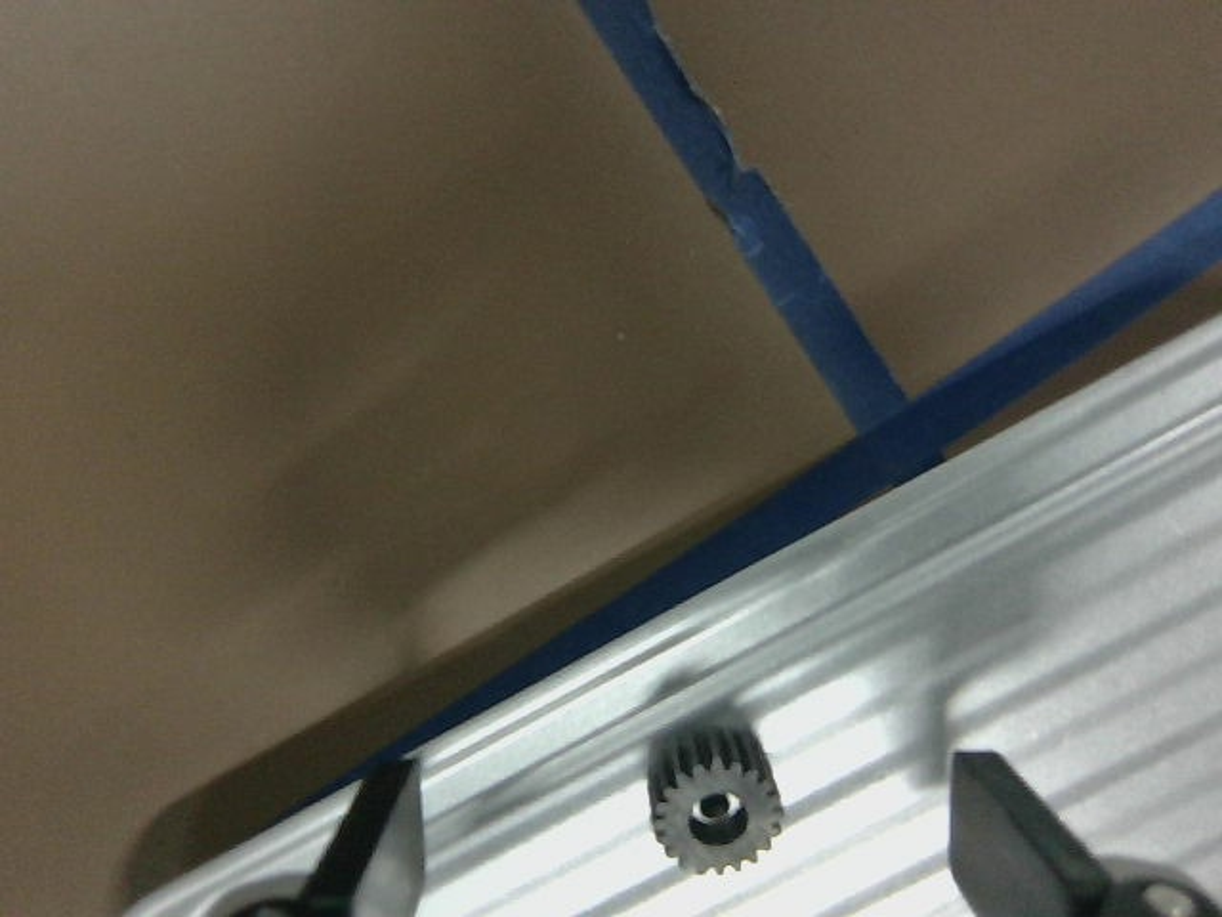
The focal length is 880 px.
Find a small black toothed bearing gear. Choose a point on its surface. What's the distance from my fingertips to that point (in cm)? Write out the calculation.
Where the fingertips would meet: at (682, 784), depth: about 16.0 cm
Small black toothed bearing gear: at (715, 797), depth: about 14.5 cm
Ahead = object depth - fingertip depth = 14.5 - 16.0 = -1.5 cm
Right of the fingertips: about 0.4 cm
Down from the fingertips: about -0.3 cm
Distance = sqrt(ahead^2 + right^2 + down^2) = sqrt((-1.5)^2 + 0.4^2 + (-0.3)^2) = 1.6 cm
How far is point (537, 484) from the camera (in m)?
0.153
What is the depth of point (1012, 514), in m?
0.147
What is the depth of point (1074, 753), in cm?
15.1
